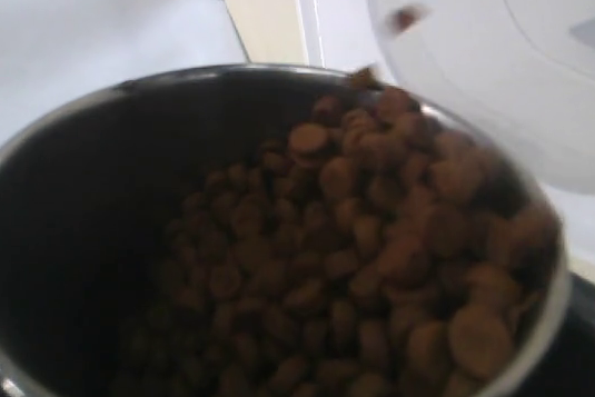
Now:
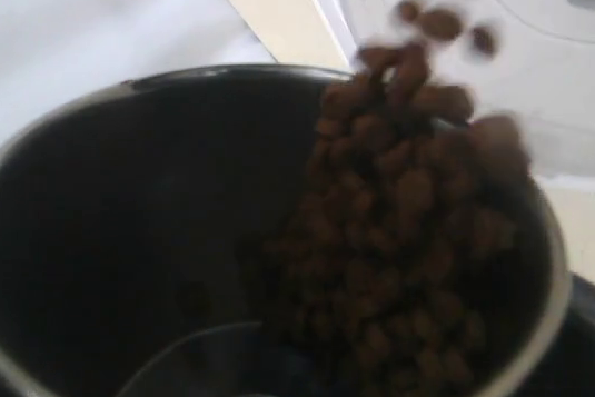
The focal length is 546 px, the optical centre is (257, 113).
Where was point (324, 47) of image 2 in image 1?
[286, 23]
